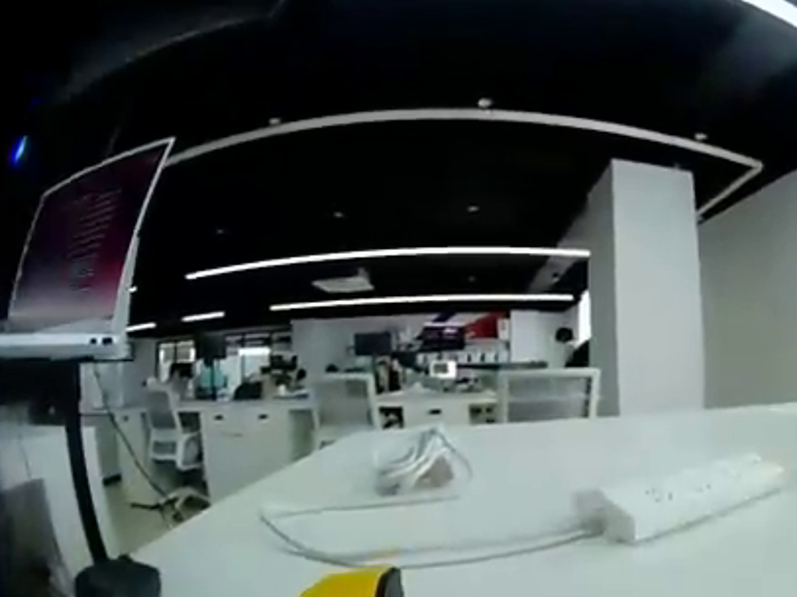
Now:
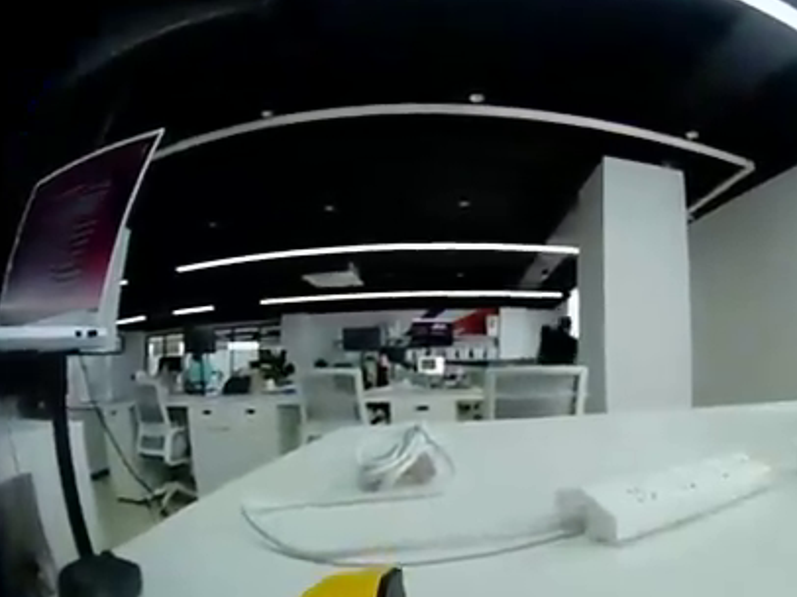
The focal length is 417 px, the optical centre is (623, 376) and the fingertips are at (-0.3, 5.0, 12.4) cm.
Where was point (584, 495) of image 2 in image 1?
[601, 497]
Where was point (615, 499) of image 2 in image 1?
[633, 500]
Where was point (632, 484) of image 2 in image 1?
[649, 486]
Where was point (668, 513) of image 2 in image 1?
[681, 514]
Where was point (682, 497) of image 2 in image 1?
[695, 499]
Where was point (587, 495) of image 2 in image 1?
[605, 497]
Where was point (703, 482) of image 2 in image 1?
[717, 483]
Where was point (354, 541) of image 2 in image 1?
[372, 543]
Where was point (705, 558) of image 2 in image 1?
[720, 557]
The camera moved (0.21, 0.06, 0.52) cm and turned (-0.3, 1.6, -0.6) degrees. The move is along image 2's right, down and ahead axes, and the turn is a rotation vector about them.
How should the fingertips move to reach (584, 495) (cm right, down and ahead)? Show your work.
In image 1: (601, 497)
Lens distortion: small
With the camera's turn undone = (601, 497) rotated by (0.3, -1.6, 0.6) degrees = (588, 495)
Disparity in x = 588 - 584 = 4 px, too small to triangulate
Estimated depth ~ 31.0 cm
Right of the camera ~ -3.0 cm
Down from the camera ~ 9.2 cm
Offset = (right, down, depth) - fingertips = (-3.0, 9.2, 31.0) - (-0.3, 5.0, 12.4) = (-2.7, 4.2, 18.6) cm
Between the fingers? no
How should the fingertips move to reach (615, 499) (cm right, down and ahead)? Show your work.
In image 1: (633, 500)
Lens distortion: small
With the camera's turn undone = (633, 500) rotated by (0.3, -1.6, 0.6) degrees = (620, 498)
Disparity in x = 620 - 615 = 5 px, too small to triangulate
Estimated depth ~ 30.4 cm
Right of the camera ~ -0.6 cm
Down from the camera ~ 9.3 cm
Offset = (right, down, depth) - fingertips = (-0.6, 9.3, 30.4) - (-0.3, 5.0, 12.4) = (-0.3, 4.3, 18.0) cm
Between the fingers? no
